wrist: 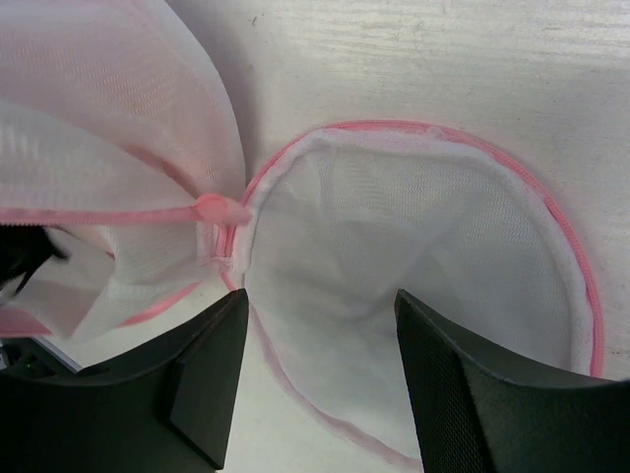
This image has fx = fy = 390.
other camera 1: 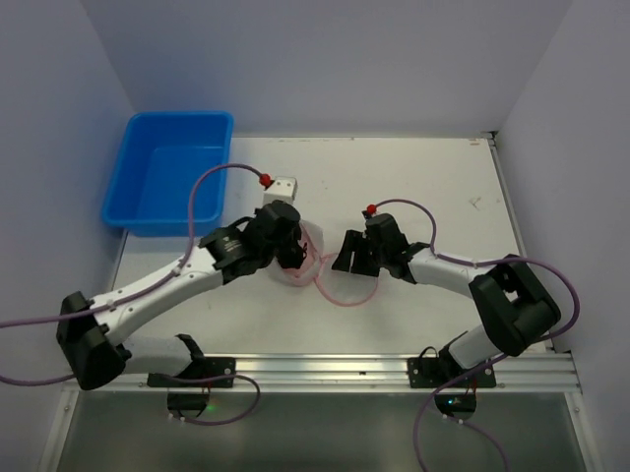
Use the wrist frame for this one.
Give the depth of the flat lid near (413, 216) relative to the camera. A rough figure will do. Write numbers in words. fifteen centimetres
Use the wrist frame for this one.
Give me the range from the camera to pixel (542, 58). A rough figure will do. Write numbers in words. eleven centimetres
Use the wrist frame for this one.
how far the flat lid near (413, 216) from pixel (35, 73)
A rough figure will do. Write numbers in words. thirteen centimetres
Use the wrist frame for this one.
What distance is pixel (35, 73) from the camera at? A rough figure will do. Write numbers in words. eleven centimetres
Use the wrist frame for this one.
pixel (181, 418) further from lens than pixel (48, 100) nope
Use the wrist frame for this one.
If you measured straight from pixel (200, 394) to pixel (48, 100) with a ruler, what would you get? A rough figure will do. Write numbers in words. ten centimetres
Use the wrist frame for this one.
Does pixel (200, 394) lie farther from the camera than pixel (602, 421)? yep
